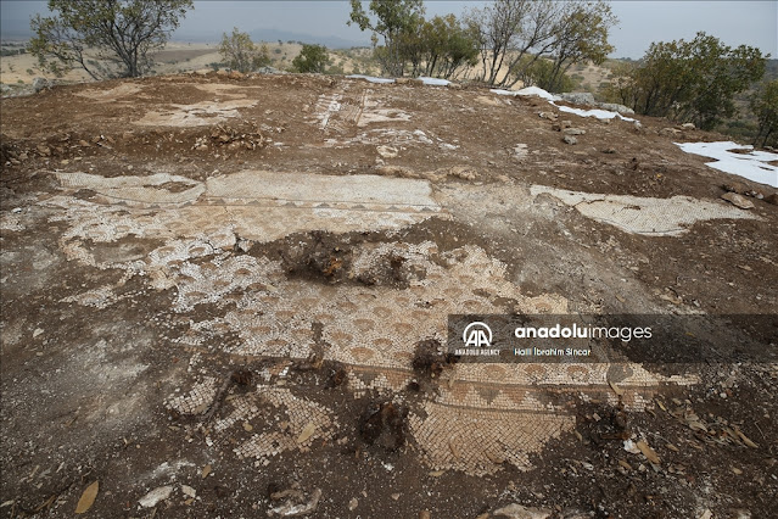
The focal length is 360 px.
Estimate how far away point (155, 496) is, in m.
2.240
